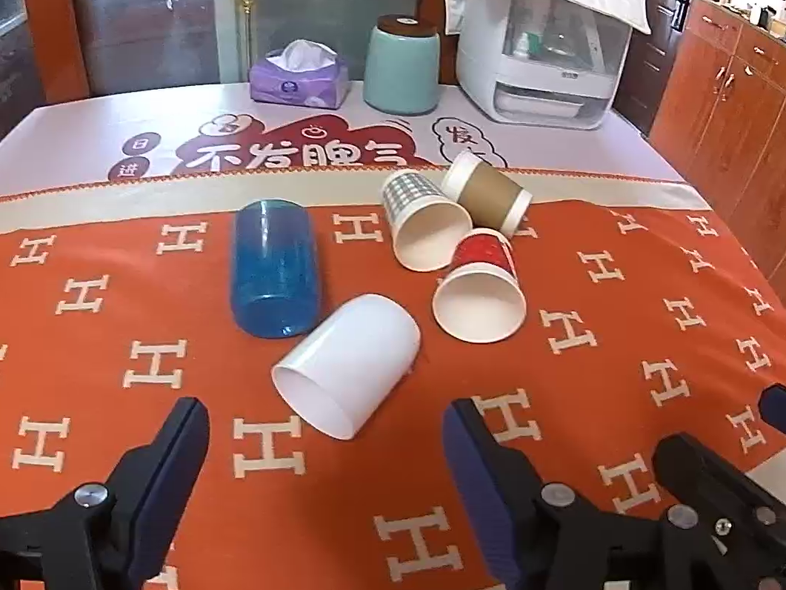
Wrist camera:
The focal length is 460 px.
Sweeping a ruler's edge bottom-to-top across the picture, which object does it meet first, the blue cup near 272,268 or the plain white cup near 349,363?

The plain white cup

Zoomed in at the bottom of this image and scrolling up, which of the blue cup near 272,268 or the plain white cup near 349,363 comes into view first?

The plain white cup

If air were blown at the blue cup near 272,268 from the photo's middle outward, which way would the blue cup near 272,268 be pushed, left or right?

Left

